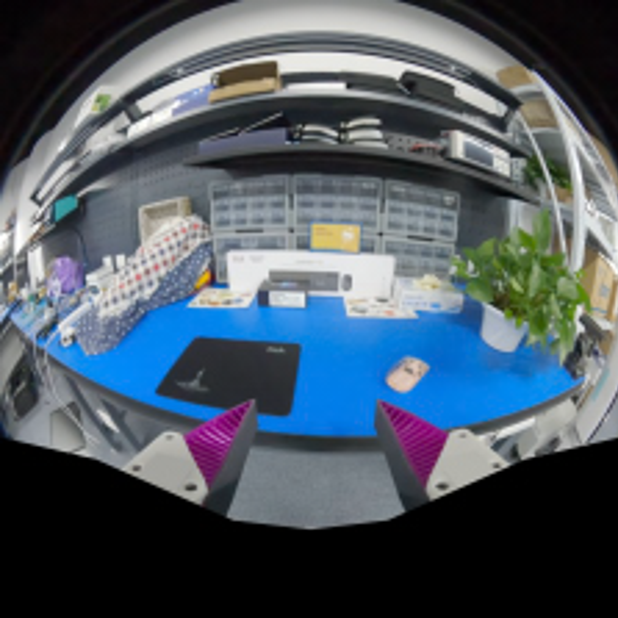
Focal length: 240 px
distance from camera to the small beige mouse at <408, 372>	16.3 inches.
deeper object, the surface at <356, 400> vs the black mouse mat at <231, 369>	The black mouse mat at <231, 369>.
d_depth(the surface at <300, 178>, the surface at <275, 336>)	4.7 inches.
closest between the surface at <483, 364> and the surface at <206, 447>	The surface at <206, 447>.
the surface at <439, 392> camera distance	15.0 inches.
